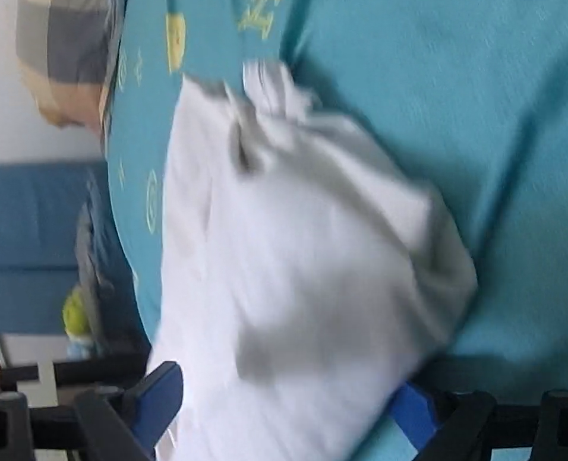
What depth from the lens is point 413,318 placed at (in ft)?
0.384

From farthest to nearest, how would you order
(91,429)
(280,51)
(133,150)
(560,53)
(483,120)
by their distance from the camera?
(133,150) > (280,51) > (483,120) > (560,53) > (91,429)

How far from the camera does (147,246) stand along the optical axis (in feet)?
1.845

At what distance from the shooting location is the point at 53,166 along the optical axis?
124.7cm

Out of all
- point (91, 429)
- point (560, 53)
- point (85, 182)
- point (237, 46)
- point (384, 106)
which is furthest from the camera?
point (85, 182)

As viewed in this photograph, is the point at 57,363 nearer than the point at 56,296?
Yes

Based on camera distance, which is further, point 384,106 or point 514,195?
point 384,106

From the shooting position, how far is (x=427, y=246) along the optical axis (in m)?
0.118

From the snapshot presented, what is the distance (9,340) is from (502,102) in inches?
79.09

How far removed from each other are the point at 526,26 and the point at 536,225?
0.207 feet

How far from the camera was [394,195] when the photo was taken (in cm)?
12.3

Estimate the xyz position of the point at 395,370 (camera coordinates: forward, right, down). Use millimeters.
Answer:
(120, 32, 40)

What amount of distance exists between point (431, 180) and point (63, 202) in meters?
1.363

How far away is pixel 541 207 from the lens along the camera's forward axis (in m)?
0.113

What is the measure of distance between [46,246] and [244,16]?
1298 mm

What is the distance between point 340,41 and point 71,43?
835 mm

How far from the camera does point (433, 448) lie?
6.8cm

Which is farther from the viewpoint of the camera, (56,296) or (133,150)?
(56,296)

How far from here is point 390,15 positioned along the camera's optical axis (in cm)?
16.9

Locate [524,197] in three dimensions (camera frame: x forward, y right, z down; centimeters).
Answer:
(11.7, 7.1, -1.1)

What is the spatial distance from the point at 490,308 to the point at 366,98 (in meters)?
0.101

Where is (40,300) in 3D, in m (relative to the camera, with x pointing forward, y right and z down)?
(1.385, -0.862, 0.235)

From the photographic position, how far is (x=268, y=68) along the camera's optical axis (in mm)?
207
